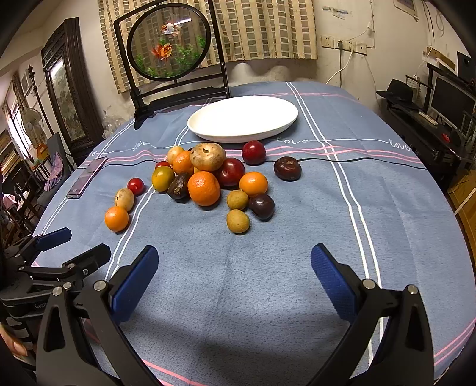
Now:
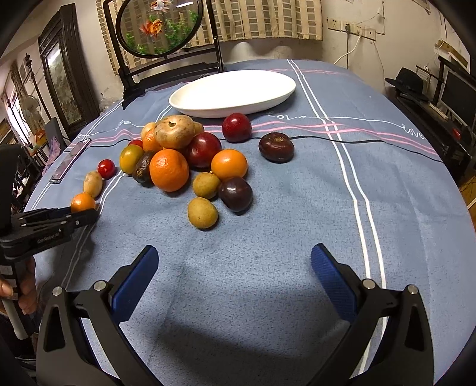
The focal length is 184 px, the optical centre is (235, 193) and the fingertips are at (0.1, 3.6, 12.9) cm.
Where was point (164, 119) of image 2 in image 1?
[199, 146]
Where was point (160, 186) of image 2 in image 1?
[198, 202]
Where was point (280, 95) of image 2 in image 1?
[286, 123]
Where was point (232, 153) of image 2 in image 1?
[255, 174]
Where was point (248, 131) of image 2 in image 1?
[264, 155]
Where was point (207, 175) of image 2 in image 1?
[239, 192]
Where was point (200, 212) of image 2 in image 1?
[238, 220]
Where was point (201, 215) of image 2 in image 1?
[240, 222]
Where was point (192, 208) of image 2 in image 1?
[231, 217]
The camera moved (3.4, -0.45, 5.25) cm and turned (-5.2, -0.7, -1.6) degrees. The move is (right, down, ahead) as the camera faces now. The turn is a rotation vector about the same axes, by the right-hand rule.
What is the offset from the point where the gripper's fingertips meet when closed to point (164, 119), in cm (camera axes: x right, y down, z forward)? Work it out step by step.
In image 1: (199, 146)
Lens distortion: too large to triangulate
Depth by eye ~ 18.0 cm
Right of the camera ~ -7.8 cm
Down from the camera ~ -8.2 cm
From the fingertips = (right, down, depth) - fingertips = (-7.8, -8.2, 18.0) - (0.1, 3.6, 12.9) = (-7.9, -11.8, 5.1) cm
Is that point where the fingertips would close? no
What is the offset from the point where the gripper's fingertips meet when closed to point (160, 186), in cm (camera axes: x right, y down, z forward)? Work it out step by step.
In image 1: (198, 202)
Lens distortion: too large to triangulate
Depth by eye ~ 17.9 cm
Right of the camera ~ -7.8 cm
Down from the camera ~ -0.7 cm
From the fingertips = (right, down, depth) - fingertips = (-7.8, -0.7, 17.9) - (0.1, 3.6, 12.9) = (-7.9, -4.3, 5.0) cm
Is that point where the fingertips would close? no
